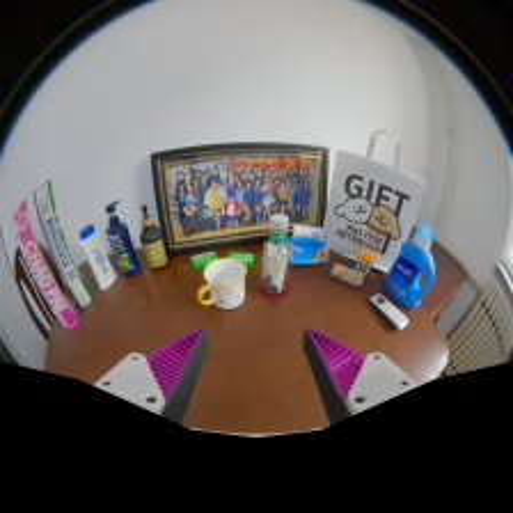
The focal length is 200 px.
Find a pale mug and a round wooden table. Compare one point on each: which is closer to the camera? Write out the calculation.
Pale mug: pixel (225, 285), depth ≈ 41.0 cm
Round wooden table: pixel (253, 367), depth ≈ 34.7 cm
Comparison: 34.7 < 41.0
Answer: round wooden table
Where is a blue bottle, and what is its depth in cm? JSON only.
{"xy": [413, 269], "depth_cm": 42.2}
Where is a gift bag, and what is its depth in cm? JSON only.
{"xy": [374, 211], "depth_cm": 52.7}
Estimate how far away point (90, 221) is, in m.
0.533
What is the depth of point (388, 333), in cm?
39.4
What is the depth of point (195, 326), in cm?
42.1
